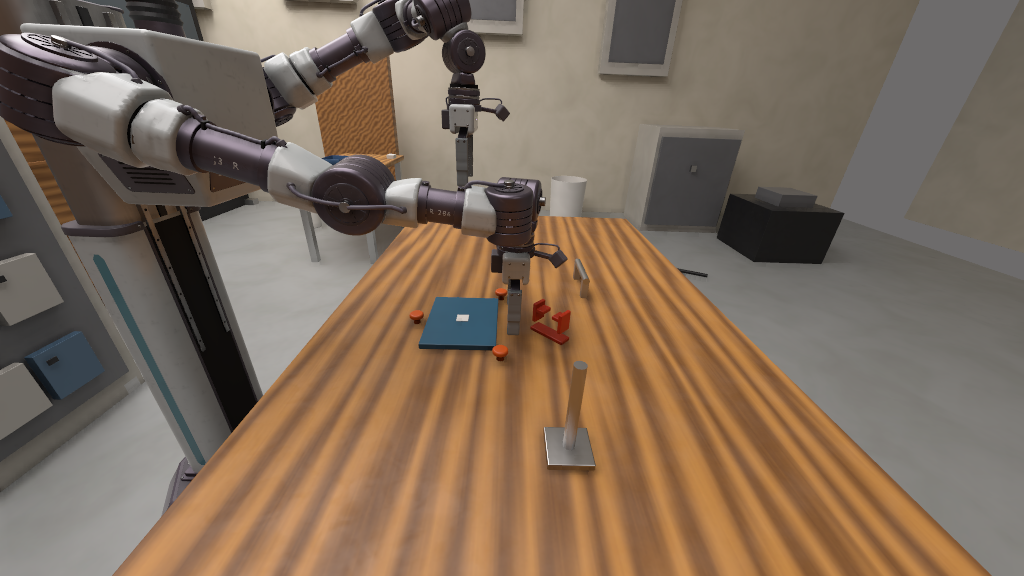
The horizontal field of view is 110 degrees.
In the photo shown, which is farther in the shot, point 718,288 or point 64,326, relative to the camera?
point 718,288

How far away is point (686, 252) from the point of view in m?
3.291

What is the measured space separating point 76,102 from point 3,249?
1.275m

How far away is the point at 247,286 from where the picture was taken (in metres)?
2.413

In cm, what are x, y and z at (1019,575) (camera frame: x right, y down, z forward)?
(144.0, 81.5, 103.2)

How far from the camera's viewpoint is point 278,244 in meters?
3.109

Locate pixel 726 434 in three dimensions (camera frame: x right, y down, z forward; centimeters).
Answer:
(30.0, 20.5, 50.9)

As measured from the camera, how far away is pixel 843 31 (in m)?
3.642

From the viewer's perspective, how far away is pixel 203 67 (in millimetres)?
586

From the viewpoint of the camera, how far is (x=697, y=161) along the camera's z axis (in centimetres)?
348.3

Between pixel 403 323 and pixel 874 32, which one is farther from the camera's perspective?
pixel 874 32

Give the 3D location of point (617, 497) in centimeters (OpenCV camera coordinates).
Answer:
(12.2, 24.2, 42.1)

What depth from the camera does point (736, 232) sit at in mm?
3377

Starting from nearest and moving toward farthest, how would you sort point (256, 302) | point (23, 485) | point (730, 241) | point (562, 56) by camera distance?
1. point (23, 485)
2. point (256, 302)
3. point (730, 241)
4. point (562, 56)

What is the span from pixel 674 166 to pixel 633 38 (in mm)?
1325

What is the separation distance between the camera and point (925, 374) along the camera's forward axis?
1.834 m

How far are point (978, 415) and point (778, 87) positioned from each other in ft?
11.821

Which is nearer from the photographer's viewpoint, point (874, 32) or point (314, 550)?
point (314, 550)

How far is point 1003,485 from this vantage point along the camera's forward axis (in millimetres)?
1287

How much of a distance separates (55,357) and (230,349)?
87.8cm

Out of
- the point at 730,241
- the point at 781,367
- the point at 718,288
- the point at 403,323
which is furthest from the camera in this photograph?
the point at 730,241

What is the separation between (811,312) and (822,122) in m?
2.975

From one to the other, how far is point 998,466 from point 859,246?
299.8 cm
